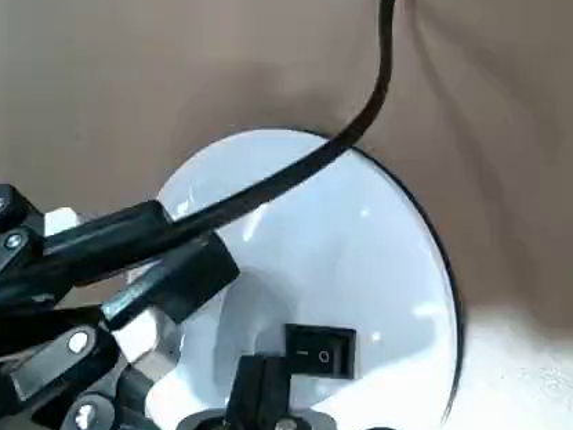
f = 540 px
Input: Find the distance between point (176, 169) and the camera.
Output: 23.3 centimetres.
Input: Find the distance between point (456, 188) and the camera.
Output: 16.7 centimetres.
Input: Find the distance between point (508, 7) and the camera.
Output: 16.0 centimetres.
Input: Find the distance between point (123, 172) and the camera.
Output: 25.1 centimetres.
Input: Find the distance between point (541, 163) and the camera.
Output: 15.4 centimetres.
Input: Find the distance between point (101, 275) and the camera.
Output: 13.1 centimetres.
Input: Quick one: depth of point (140, 403)?
Output: 13.5 centimetres.
